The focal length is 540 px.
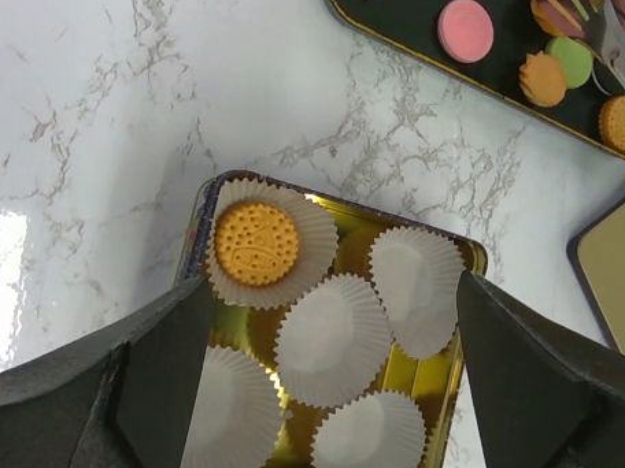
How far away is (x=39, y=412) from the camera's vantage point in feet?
0.22

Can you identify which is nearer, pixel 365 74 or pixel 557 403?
pixel 557 403

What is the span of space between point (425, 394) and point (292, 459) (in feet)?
0.30

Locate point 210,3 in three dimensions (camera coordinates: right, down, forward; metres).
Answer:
(-0.060, -0.136, 0.314)

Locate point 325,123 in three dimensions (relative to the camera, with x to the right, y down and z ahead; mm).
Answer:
(8, -70, 342)

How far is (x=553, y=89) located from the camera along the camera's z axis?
0.38m

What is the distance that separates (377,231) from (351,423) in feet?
0.37

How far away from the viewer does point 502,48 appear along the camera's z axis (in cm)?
38.7

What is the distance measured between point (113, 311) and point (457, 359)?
20.4cm

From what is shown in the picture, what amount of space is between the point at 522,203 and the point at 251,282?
0.22 meters

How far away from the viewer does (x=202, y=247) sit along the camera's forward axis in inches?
10.47

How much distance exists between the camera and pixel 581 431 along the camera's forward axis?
72mm

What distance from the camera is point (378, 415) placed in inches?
12.71

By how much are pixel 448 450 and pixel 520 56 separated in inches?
11.61

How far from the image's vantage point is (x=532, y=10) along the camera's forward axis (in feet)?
1.26

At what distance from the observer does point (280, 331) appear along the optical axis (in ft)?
0.97

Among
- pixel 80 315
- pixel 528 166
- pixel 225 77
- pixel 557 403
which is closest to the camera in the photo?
pixel 557 403

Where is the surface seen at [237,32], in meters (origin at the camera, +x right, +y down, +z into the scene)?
(-0.045, -0.121, 0.321)

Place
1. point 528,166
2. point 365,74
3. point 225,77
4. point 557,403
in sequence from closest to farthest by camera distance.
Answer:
point 557,403 < point 225,77 < point 365,74 < point 528,166

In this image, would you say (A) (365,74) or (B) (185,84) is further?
(A) (365,74)

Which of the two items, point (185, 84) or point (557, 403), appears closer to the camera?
point (557, 403)

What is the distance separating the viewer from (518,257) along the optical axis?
40.1cm
